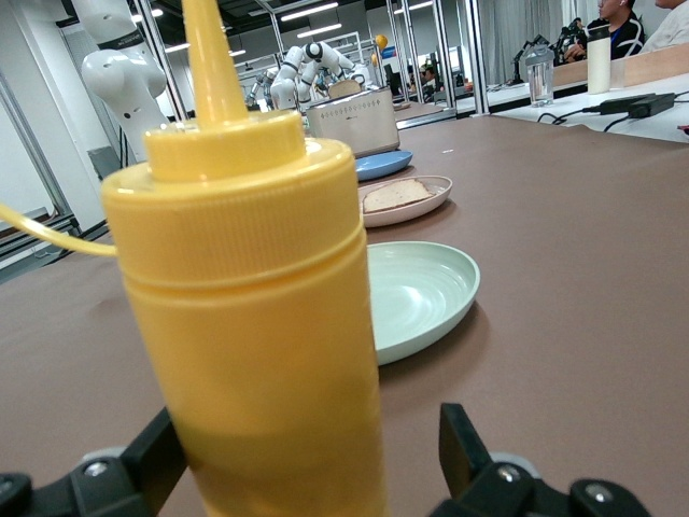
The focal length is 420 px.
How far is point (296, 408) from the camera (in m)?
0.105
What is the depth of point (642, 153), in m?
0.619
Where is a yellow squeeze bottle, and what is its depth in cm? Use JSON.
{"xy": [240, 237], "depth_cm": 8.7}
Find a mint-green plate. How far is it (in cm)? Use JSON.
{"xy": [424, 282], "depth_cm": 37.8}
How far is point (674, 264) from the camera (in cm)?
31.9
